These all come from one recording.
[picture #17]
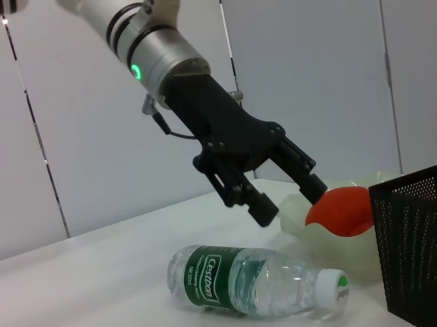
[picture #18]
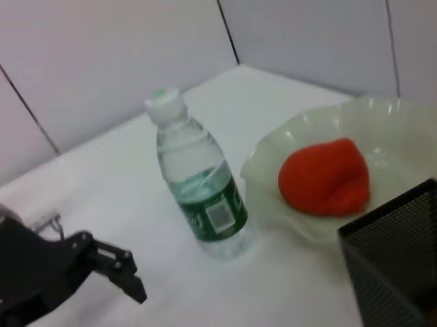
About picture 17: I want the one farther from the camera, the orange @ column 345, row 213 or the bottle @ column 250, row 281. orange
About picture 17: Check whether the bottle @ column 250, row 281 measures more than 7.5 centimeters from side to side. no
